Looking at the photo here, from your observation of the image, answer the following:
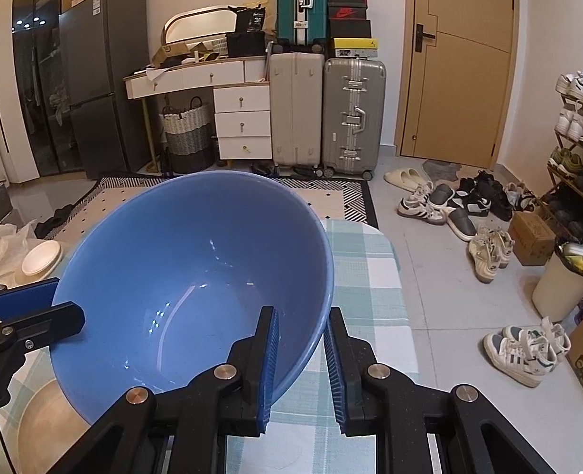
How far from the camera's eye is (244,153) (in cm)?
208.7

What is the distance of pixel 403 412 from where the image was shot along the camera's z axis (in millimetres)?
59

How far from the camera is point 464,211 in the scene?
5.208ft

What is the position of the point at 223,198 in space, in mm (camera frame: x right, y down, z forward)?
(-50, -28, 209)

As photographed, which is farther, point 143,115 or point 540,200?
point 143,115

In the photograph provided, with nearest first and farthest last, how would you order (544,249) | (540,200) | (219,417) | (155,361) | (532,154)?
1. (219,417)
2. (155,361)
3. (544,249)
4. (540,200)
5. (532,154)

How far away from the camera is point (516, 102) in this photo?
197.9cm

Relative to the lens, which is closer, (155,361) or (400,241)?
(155,361)

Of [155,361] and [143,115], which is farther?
[143,115]

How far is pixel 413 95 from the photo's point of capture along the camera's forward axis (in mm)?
2131

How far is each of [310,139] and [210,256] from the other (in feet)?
6.126

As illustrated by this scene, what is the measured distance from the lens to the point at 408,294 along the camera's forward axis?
46.30 inches

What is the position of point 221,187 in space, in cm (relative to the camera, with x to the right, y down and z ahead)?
(-5.1, -3.6, 20.7)

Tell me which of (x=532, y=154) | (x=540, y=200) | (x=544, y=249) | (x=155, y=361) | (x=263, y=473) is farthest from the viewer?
(x=532, y=154)

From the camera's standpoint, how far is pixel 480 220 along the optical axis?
157.2cm

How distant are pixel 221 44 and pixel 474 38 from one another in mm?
2075

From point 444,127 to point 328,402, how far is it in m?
2.625

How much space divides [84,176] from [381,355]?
3061 millimetres

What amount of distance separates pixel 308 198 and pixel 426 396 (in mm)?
1774

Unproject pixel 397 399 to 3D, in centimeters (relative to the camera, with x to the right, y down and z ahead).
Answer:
(2.8, 4.2, 6.4)

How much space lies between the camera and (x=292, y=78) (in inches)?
66.49

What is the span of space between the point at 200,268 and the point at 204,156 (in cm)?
217.4

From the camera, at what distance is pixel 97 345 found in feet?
0.534
